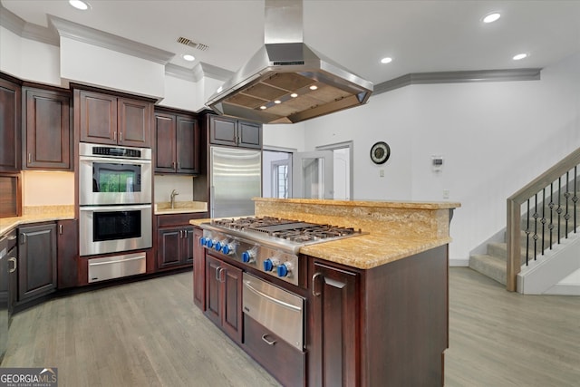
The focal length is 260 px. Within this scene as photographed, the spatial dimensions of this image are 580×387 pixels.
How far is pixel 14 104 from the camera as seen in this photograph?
2.87 m

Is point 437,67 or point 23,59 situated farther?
point 437,67

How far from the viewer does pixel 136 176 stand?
345 centimetres

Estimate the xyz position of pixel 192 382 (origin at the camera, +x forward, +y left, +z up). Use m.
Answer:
(1.66, 0.61, -1.20)

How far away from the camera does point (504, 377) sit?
1668 millimetres

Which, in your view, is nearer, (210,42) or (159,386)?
(159,386)

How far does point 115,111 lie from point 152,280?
2246 millimetres

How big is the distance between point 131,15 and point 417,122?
3.99 meters

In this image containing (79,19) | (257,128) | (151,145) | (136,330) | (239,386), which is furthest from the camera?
(257,128)

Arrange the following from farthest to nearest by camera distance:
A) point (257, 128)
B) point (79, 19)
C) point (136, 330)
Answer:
point (257, 128) > point (79, 19) > point (136, 330)

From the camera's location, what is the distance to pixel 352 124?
16.3 feet

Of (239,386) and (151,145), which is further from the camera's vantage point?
(151,145)

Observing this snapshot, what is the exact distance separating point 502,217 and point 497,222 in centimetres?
10

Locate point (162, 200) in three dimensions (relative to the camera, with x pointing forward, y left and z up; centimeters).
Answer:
(419, 203, -12)

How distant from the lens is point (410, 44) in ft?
10.9

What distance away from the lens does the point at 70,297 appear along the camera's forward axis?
301cm

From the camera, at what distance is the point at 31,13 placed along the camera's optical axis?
267 cm

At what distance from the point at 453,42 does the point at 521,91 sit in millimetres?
1702

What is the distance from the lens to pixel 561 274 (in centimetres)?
295

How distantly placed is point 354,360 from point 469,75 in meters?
4.62

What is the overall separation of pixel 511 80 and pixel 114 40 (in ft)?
18.2

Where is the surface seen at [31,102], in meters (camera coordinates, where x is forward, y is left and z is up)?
(2.97, 2.92, 1.02)

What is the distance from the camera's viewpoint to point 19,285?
2582mm
